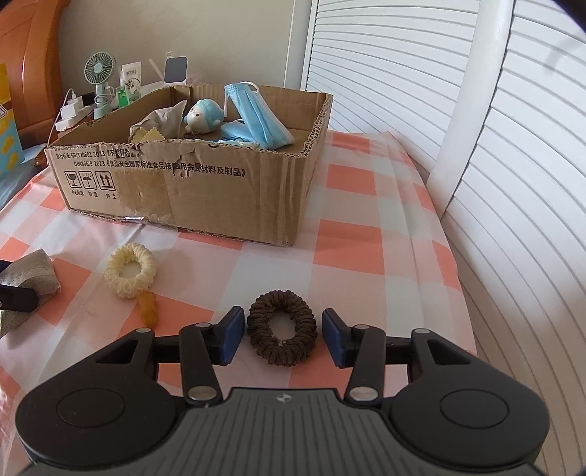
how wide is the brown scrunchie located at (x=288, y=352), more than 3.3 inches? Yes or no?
No
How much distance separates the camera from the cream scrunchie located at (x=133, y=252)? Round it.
The camera is 7 inches from the cream scrunchie located at (x=133, y=252).
